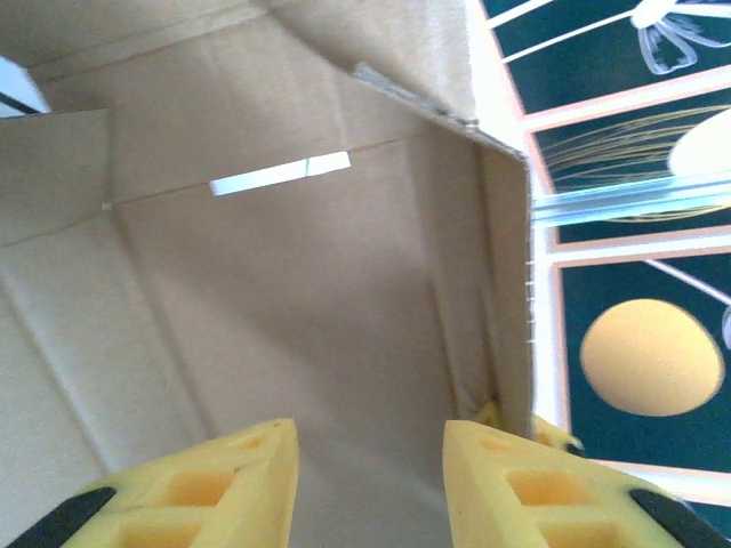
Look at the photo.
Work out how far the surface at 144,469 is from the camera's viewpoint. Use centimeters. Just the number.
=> 6.9
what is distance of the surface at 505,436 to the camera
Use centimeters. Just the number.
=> 8.2
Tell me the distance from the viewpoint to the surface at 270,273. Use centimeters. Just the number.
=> 19.0
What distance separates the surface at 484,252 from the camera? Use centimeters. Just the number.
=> 17.9
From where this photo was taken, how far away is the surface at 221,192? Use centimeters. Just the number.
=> 17.4
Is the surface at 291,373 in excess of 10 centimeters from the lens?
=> Yes.
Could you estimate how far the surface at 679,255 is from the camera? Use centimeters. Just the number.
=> 69.5
